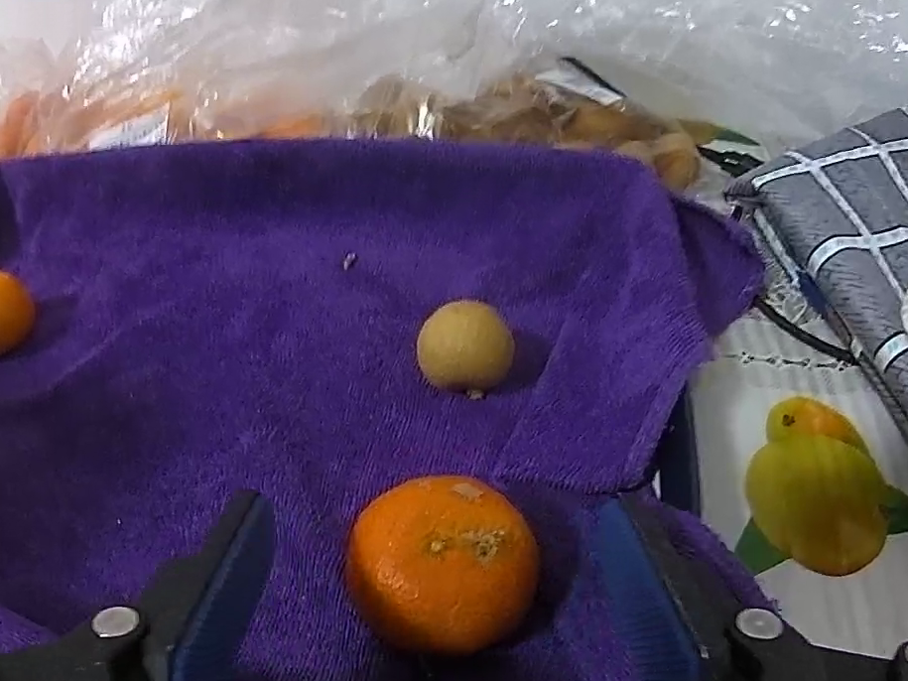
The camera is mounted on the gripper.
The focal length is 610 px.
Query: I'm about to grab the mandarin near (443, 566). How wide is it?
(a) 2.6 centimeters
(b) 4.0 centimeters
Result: b
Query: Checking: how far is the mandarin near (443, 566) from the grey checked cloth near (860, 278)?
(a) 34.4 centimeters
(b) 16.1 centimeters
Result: b
